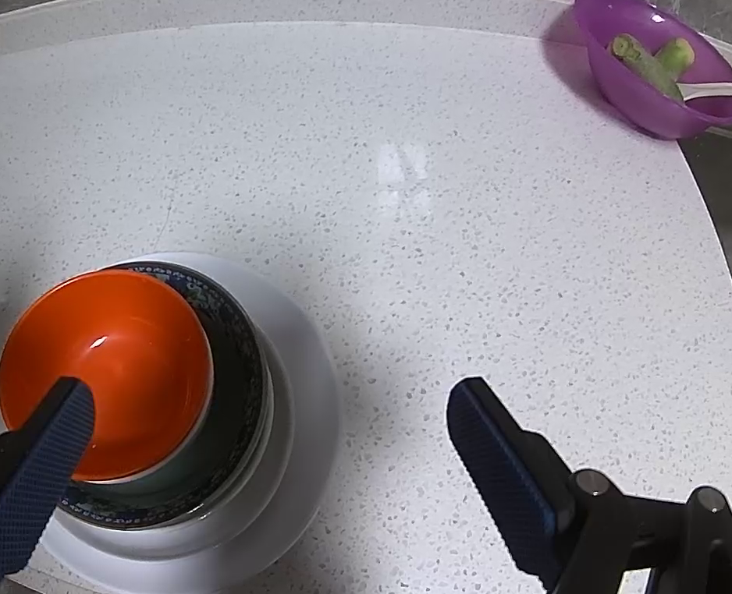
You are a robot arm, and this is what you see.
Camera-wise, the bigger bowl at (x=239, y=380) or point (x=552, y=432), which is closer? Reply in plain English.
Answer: Looking at the bigger bowl at (x=239, y=380) and point (x=552, y=432), what sits nearer the lens is the bigger bowl at (x=239, y=380).
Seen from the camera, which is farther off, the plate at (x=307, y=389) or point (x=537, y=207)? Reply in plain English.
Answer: Looking at the plate at (x=307, y=389) and point (x=537, y=207), the one further back is point (x=537, y=207).
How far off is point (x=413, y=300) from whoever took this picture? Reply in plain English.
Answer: Point (x=413, y=300) appears at a camera distance of 32.5 cm.
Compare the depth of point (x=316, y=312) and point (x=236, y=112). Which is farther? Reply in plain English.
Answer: As for point (x=316, y=312) and point (x=236, y=112), the farther away is point (x=236, y=112).
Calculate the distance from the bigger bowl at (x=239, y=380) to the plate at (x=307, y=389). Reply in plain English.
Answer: The straight-line distance between the bigger bowl at (x=239, y=380) and the plate at (x=307, y=389) is 6.3 cm.
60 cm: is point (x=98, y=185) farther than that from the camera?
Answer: No
